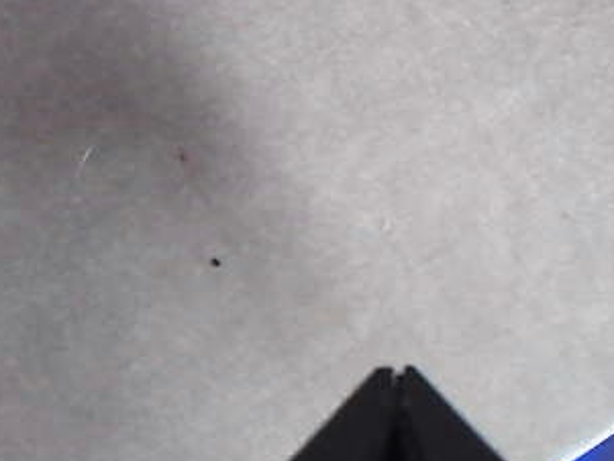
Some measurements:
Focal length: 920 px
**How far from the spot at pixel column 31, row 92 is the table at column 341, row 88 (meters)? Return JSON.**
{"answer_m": 0.099}

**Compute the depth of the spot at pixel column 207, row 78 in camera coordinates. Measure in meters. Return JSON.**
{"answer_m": 0.308}

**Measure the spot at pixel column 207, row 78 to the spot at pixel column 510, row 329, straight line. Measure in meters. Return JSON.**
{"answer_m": 0.130}

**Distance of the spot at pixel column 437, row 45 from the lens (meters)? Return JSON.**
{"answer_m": 0.319}

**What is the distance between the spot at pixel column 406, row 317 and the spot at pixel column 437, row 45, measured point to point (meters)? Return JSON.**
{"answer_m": 0.096}

